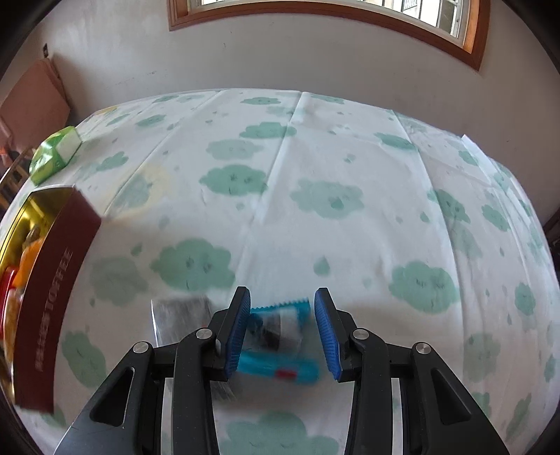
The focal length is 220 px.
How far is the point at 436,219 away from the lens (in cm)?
17.6

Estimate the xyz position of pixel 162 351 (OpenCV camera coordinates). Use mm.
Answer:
(-48, 46, 69)

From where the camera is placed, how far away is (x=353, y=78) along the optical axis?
0.736 meters

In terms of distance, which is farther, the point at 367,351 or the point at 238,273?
the point at 238,273

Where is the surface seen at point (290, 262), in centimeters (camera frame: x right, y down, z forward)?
(0.6, 1.7, 15.0)

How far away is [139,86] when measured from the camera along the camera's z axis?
0.914m

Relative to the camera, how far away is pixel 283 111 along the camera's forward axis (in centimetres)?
28.5

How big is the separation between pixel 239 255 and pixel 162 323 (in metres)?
0.073

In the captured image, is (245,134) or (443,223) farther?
(245,134)

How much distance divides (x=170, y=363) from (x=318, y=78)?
3.537ft

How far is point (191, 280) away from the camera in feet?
0.460

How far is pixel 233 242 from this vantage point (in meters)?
0.158

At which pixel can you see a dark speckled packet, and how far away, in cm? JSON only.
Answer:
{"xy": [182, 315], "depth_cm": 10.0}

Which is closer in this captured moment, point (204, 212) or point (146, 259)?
point (146, 259)

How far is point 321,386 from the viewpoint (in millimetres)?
104

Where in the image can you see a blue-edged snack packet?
(280, 326)

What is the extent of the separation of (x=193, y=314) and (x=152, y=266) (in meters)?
0.071

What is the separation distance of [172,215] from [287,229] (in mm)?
101

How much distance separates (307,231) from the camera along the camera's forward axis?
16.4 cm
